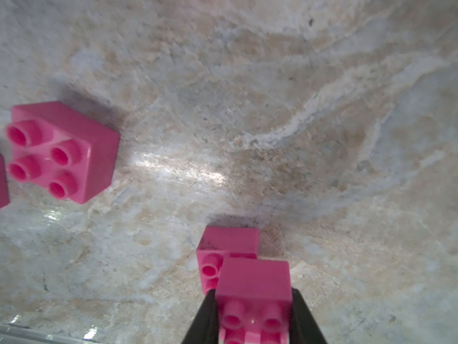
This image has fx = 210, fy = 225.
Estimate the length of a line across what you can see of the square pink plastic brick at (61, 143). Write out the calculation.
Physical span ≈ 3.6 cm
Edge pixels: (43, 187), (76, 111)
Span in pixels = √((76 − 43)² + (187 − 111)²) = 83 px
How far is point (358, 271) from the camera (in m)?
0.130
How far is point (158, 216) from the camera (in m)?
0.121
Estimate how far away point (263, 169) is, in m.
0.105
